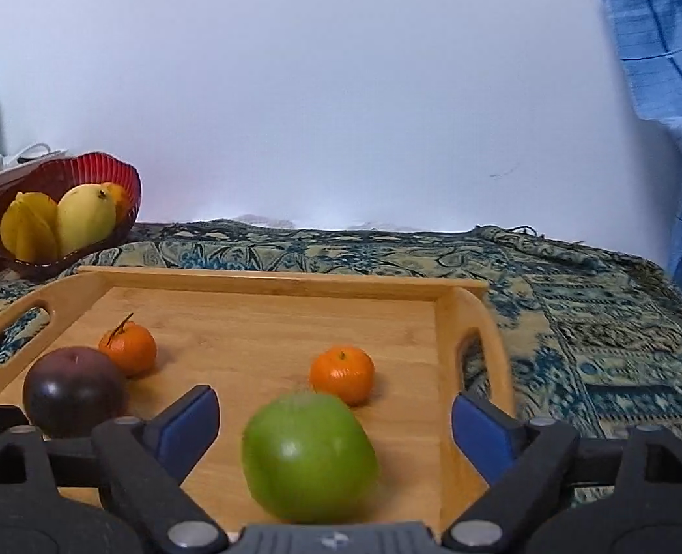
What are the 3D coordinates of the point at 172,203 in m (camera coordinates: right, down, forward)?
(-0.275, -0.121, 0.758)

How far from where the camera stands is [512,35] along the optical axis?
22.61 inches

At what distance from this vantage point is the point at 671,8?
0.479 meters

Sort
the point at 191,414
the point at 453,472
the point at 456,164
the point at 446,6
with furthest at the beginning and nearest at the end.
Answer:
the point at 456,164, the point at 446,6, the point at 453,472, the point at 191,414

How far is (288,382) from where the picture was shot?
0.302m

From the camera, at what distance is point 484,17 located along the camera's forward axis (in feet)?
1.877

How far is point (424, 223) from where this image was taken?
0.701 metres

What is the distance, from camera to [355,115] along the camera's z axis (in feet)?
2.159

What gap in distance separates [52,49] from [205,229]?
474 millimetres

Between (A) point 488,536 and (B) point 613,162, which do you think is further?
(B) point 613,162

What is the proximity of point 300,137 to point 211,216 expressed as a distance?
0.194m

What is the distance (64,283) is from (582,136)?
2.183ft

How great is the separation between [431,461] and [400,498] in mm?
30

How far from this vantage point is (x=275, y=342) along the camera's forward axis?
1.132ft

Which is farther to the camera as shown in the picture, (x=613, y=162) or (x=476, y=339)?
(x=613, y=162)

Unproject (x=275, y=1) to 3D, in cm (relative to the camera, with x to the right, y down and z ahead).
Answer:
(-9.2, -39.1, 60.9)

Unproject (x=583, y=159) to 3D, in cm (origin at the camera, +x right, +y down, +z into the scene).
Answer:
(34.9, -16.9, 62.2)

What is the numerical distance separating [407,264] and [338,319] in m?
0.154

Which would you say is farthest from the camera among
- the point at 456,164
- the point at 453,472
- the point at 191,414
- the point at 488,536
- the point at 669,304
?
the point at 456,164

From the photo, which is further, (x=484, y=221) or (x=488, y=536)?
(x=484, y=221)

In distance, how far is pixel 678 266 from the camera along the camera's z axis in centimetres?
58.4

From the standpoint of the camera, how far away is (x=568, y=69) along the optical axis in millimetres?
577

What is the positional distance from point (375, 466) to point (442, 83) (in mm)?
563
